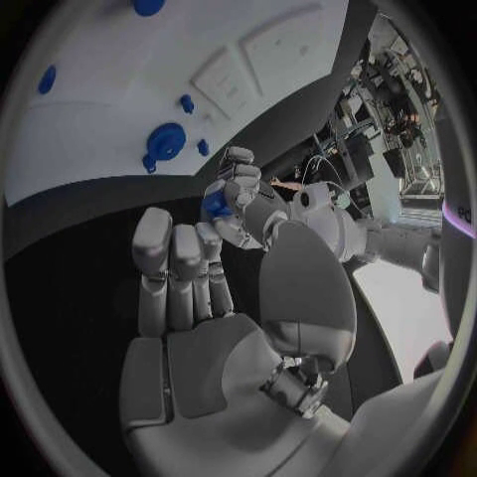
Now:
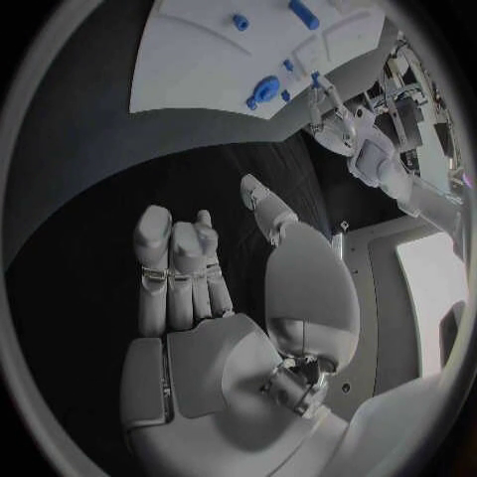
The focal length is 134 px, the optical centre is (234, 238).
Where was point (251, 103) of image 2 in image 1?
[150, 163]
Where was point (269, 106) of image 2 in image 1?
[187, 161]
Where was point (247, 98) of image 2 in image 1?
[143, 157]
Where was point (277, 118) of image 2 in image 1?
[208, 172]
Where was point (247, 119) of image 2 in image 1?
[162, 178]
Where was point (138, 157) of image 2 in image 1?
[34, 235]
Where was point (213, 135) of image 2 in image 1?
[119, 201]
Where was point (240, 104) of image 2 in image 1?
[138, 166]
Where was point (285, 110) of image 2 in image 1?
[216, 162]
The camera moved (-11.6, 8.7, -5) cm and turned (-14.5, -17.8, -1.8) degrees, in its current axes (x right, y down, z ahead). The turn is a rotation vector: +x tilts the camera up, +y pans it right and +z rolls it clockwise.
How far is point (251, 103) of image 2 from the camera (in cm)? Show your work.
Same point in image 1: (150, 163)
Lens distortion: too large to triangulate
Depth: about 23.1 cm
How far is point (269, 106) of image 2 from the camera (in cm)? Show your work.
Same point in image 1: (187, 161)
Lens distortion: too large to triangulate
Depth: about 29.7 cm
